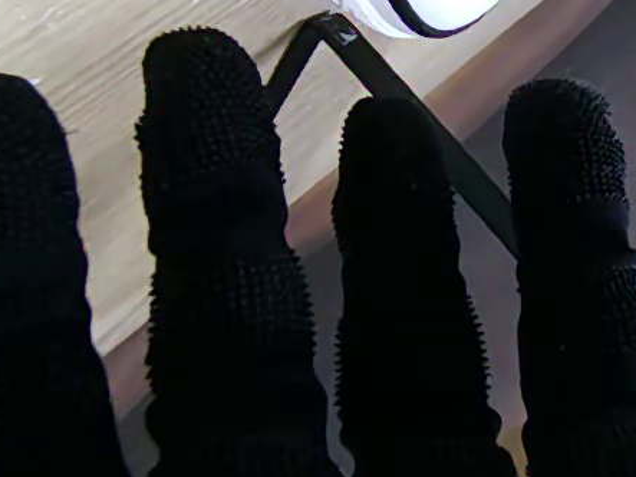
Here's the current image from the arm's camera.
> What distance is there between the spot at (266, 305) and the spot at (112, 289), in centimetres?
Somewhere around 28.1 centimetres.
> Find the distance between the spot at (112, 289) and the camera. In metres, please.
Estimated at 0.362 metres.
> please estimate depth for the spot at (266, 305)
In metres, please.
Roughly 0.094 metres.
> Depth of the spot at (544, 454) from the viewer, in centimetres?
Looks like 10.6 centimetres.
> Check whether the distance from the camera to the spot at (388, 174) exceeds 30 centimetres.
no
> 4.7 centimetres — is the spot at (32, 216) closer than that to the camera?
no
